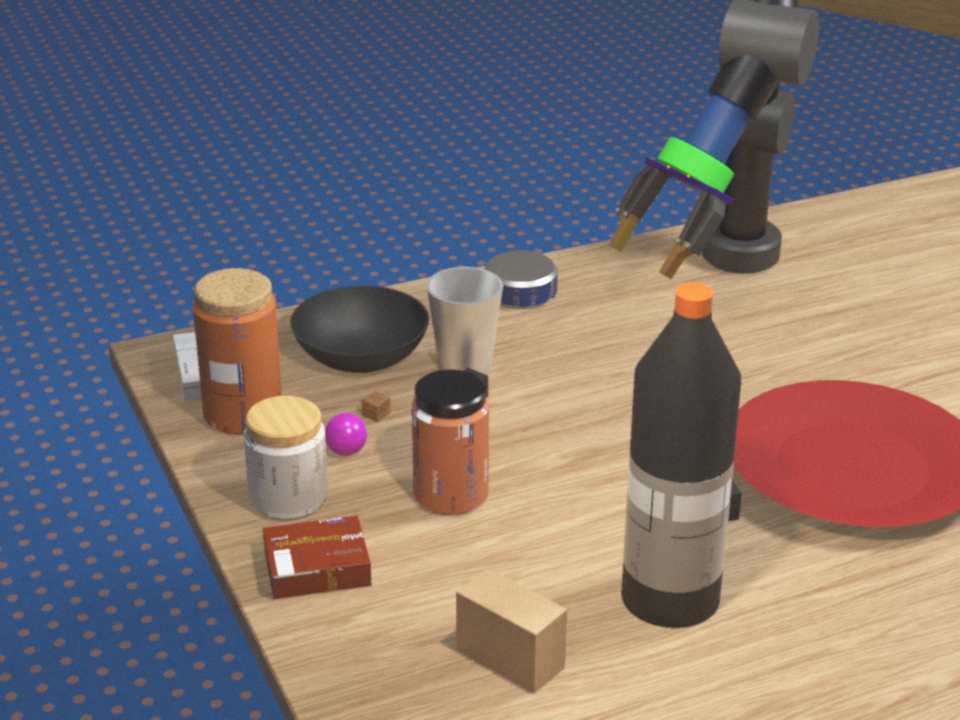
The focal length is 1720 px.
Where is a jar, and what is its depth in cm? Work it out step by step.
Location: (450, 441)
Edge pixels: (450, 369), (450, 514)
Span in pixels = 514 - 369 = 145 px
Physical span: about 13.7 cm
Depth = focal length * physical span / span in pixels = 1720 * 13.7 / 145 = 162.5 cm
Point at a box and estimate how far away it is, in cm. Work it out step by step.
Location: (511, 630)
Edge pixels: (456, 598), (564, 659)
Span in pixels = sqrt((564 - 456)^2 + (659 - 598)^2) = 124 px
Physical span: about 10.4 cm
Depth = focal length * physical span / span in pixels = 1720 * 10.4 / 124 = 144.3 cm
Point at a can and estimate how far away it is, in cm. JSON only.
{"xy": [525, 278], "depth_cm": 195.9}
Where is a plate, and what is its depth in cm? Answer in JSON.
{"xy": [851, 452], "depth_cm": 171.9}
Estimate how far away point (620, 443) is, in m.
1.738
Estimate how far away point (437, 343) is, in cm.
182.7
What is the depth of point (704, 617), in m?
1.500
